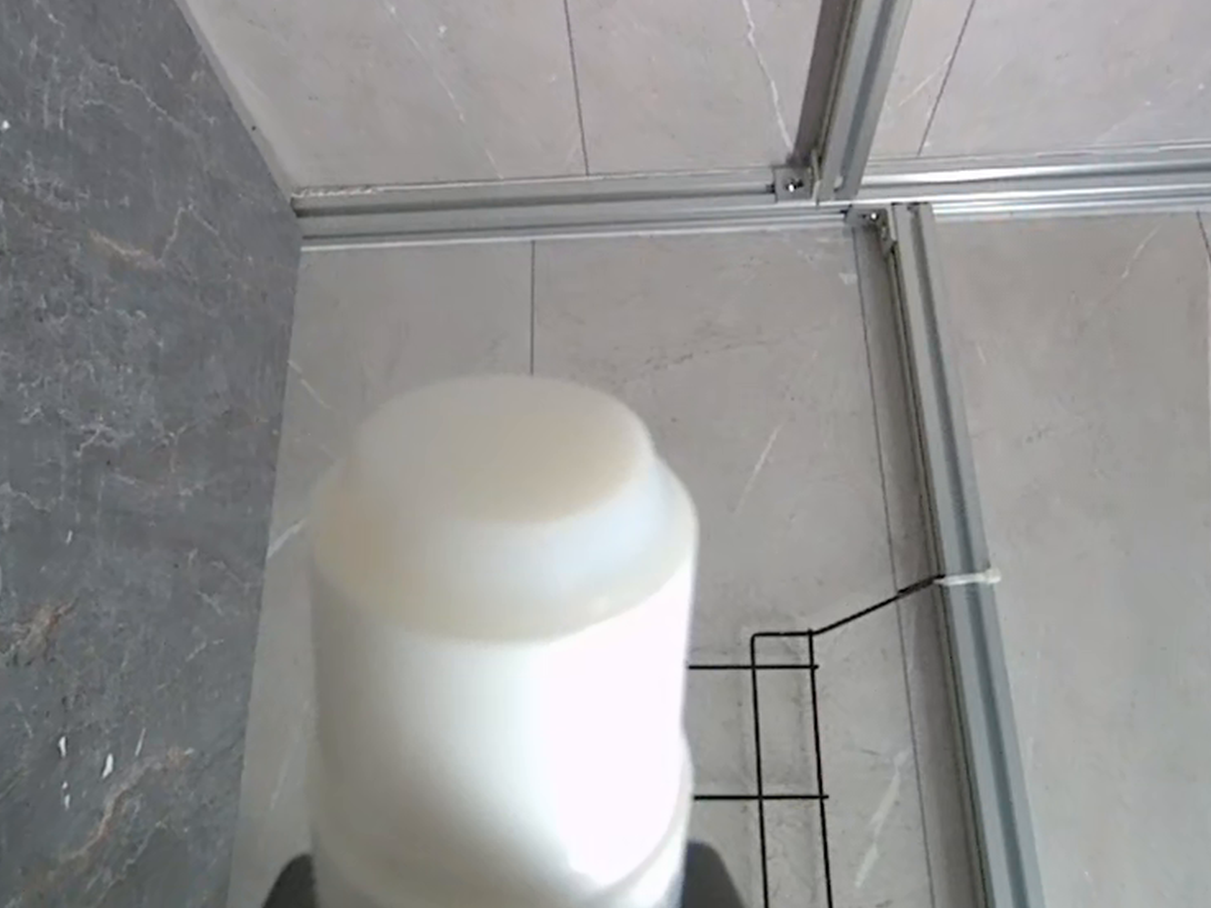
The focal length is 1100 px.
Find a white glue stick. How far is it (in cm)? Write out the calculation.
Location: (509, 531)
Edge pixels: (313, 855), (681, 857)
Size in pixels = sqrt((681 - 313)^2 + (857 - 855)^2) = 368 px
Real size: about 2.2 cm
Depth = focal length * real size / size in pixels = 1100 * 2.2 / 368 = 6.6 cm
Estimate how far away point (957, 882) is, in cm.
67.4
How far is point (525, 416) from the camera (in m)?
0.07
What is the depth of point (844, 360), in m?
0.82
